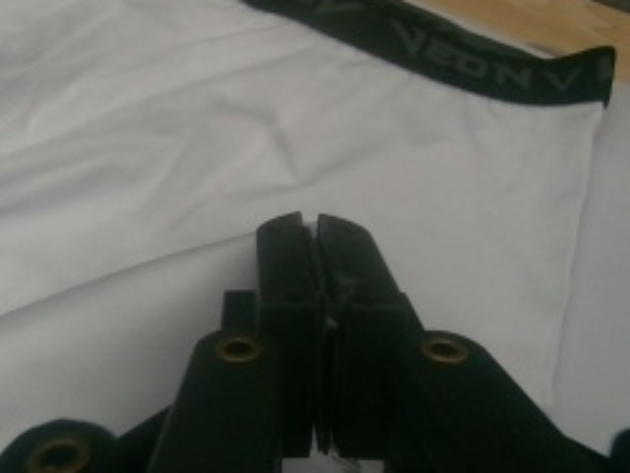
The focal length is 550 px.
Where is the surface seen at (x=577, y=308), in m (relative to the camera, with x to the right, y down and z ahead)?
(0.088, 0.024, 0.197)

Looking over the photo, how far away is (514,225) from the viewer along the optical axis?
213 millimetres

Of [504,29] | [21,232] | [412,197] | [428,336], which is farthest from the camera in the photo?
[504,29]

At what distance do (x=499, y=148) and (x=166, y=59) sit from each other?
0.485 feet

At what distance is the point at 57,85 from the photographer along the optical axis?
226 millimetres

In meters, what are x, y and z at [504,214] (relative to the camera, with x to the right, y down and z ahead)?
(0.070, -0.008, 0.215)

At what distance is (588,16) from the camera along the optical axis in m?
0.339

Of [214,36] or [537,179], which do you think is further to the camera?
[214,36]

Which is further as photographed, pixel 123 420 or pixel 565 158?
pixel 565 158

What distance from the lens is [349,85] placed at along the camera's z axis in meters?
0.245

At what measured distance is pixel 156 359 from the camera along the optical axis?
0.166 meters

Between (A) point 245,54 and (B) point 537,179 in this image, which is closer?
(B) point 537,179

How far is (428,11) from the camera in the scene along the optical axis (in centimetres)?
28.4

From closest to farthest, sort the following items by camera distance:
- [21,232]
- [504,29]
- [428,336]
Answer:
[428,336]
[21,232]
[504,29]

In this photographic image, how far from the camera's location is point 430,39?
0.266 meters

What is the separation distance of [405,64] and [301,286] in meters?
0.197

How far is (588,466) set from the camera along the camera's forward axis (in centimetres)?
5.7

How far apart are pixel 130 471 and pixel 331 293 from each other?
0.037 meters

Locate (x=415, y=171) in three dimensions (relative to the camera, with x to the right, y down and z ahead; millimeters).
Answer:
(38, -25, 222)

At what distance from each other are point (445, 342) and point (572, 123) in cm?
19.8

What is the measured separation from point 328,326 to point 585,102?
0.209 meters

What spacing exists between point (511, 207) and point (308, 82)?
0.098m

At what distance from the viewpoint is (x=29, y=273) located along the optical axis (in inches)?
7.00
